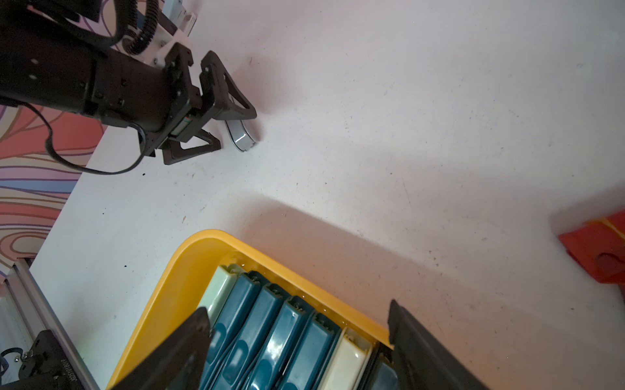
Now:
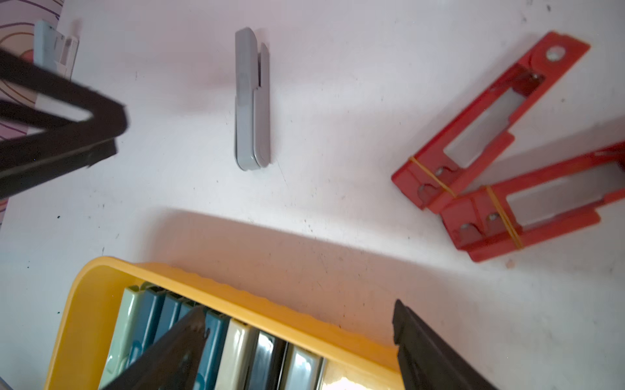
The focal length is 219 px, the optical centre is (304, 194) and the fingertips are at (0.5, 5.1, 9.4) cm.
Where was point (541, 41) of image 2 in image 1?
out of view
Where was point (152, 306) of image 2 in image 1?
[245, 293]
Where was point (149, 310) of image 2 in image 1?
[241, 297]
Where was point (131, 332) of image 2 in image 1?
[217, 314]
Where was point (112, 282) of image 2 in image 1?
[209, 256]
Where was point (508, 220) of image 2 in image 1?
out of view
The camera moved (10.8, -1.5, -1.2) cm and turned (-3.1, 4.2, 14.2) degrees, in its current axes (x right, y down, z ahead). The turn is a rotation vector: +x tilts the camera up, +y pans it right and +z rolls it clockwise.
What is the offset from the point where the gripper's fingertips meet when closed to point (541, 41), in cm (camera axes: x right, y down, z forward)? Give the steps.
Match in image 1: out of view, so can't triangulate
Depth ≈ 15.7 cm
Right of the camera ≈ 17.1 cm
Down from the camera ≈ -10.3 cm
Offset = (right, down, depth) - fingertips = (17.1, -10.3, 15.7) - (0.5, 5.1, 9.4) = (16.6, -15.4, 6.3) cm
Would the fingertips close on that exact spot? no
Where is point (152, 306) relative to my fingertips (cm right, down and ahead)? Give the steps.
Match in image 1: (245, 293)
Lens distortion: small
Without the rotation = (245, 293) rotated by (3.1, -4.2, -14.2) degrees = (254, 294)
Parallax in x = 254 - 152 = 102 px
Pixels from centre = 254 - 304 = -50 px
Depth = (focal length × move right - pixels from centre × move ahead) / parallax = (219 × 10.8 - (-50) × (-1.2)) / 102 = (2365.2 - 60) / 102 = 2305.2 / 102 = 22.6 cm
Right of the camera ≈ -15.7 cm
Down from the camera ≈ 10.8 cm
Offset = (right, down, depth) - fingertips = (-15.7, 10.8, 22.6) - (0.5, 5.1, 9.4) = (-16.2, 5.7, 13.2) cm
Would the fingertips close on that exact spot? no
